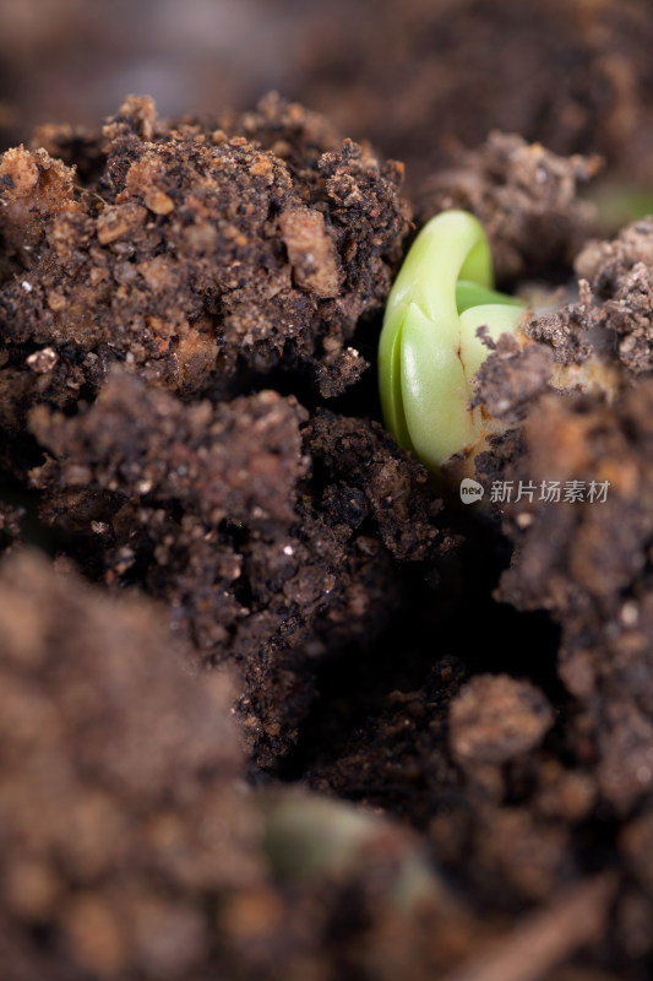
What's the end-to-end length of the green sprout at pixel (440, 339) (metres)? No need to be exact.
0.01
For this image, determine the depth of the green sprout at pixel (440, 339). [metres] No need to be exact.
0.06
